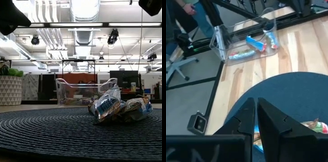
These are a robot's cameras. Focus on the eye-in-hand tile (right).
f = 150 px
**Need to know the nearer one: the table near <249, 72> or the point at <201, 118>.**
the point at <201, 118>

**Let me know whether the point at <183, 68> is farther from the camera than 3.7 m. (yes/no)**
no

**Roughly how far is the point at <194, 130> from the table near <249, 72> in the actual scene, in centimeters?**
approx. 26.3 cm

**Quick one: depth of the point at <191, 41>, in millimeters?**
approx. 787 mm

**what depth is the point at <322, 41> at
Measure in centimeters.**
approx. 49.3 cm

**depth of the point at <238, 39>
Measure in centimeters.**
approx. 68.5 cm

